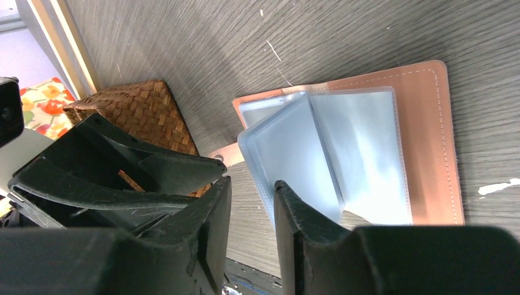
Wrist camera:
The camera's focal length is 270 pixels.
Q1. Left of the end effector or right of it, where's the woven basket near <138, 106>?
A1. left

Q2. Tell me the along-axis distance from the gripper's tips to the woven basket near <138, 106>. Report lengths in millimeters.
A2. 142 millimeters

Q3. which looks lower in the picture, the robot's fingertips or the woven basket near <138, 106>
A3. the robot's fingertips

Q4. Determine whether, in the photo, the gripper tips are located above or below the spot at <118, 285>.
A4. above

